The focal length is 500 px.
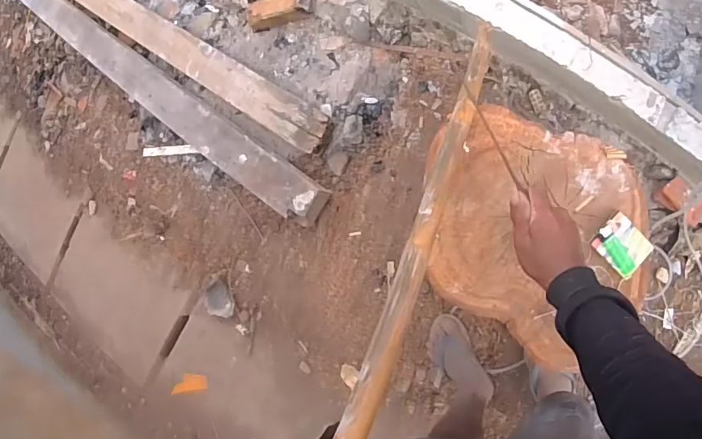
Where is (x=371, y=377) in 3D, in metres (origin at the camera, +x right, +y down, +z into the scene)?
(0.020, 0.152, 0.462)

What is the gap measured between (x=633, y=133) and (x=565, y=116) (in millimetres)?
203

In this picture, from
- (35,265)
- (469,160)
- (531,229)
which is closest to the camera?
(531,229)

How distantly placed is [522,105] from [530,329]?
711mm

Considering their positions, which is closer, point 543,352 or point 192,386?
point 543,352

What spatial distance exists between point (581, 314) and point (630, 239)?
0.273 metres

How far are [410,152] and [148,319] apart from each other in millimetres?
1074

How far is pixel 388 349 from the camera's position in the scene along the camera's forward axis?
48.3 centimetres

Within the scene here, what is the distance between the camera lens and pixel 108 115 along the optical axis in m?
1.603

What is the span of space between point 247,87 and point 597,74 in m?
0.925

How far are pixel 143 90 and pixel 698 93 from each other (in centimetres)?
164.6

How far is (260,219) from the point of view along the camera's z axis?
4.748 feet

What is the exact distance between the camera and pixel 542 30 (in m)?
0.998

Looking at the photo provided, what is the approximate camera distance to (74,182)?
1.704m

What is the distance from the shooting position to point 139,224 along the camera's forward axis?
1616 millimetres

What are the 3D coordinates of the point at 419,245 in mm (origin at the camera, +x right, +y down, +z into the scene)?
(76, 29, 550)

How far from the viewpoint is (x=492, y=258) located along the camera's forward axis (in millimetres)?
744

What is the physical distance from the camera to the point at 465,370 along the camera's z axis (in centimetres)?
123.8

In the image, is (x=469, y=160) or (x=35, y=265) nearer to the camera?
(x=469, y=160)

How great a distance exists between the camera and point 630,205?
2.211ft

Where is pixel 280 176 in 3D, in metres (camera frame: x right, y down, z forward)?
(-0.187, -0.114, 1.310)

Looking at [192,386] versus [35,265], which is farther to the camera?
[35,265]

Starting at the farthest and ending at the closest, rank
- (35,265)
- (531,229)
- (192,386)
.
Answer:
(35,265), (192,386), (531,229)
